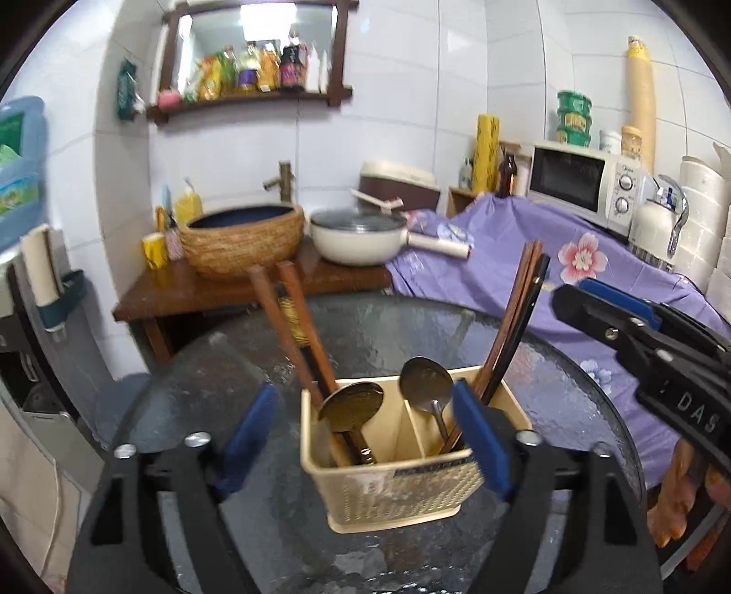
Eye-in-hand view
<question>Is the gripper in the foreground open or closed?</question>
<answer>It is open.</answer>
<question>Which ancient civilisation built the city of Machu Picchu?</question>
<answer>The Inca civilisation.</answer>
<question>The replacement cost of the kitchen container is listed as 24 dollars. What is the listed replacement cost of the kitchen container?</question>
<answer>The listed replacement cost is 24 dollars.</answer>
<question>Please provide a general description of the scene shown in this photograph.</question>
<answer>The photograph shows a tiled kitchen or dining area with a dark, round, glossy table holding a cream container of chopsticks and spoons. Behind it are a wooden counter with a woven basin and a lidded pan, and a white microwave on a surface draped with purple cloth. Black gripper parts with blue pads appear in the foreground, and a mirrored shelf of bottles hangs on the wall.</answer>
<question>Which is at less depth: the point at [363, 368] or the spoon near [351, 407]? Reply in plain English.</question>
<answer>The spoon near [351, 407].</answer>
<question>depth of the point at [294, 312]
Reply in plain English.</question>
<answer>168 millimeters.</answer>
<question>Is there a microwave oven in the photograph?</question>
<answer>Yes, there is.</answer>
